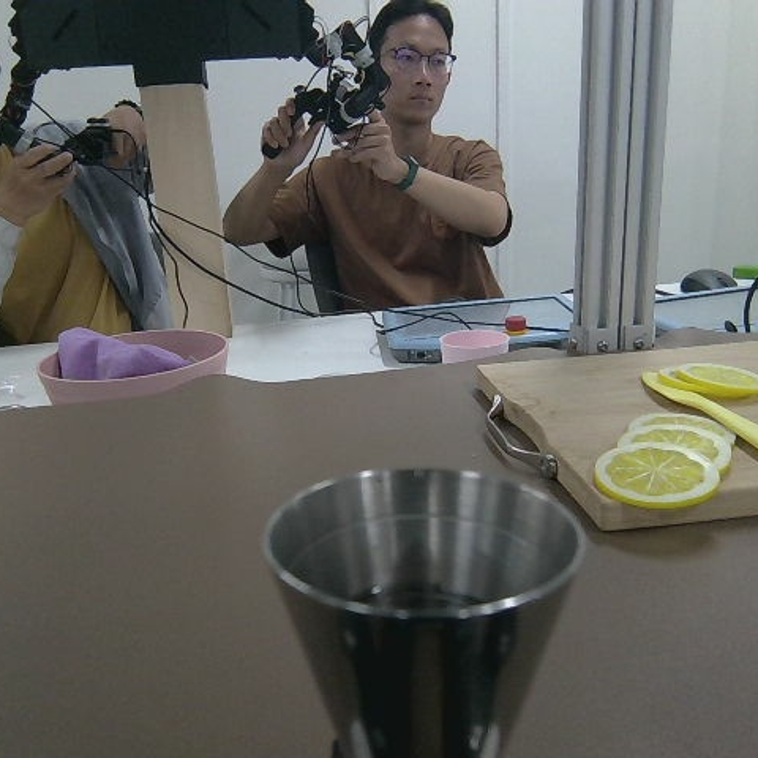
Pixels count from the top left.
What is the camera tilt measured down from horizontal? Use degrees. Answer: 18
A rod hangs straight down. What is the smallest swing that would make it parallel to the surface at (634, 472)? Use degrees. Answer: 83
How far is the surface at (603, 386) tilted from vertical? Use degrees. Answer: 90
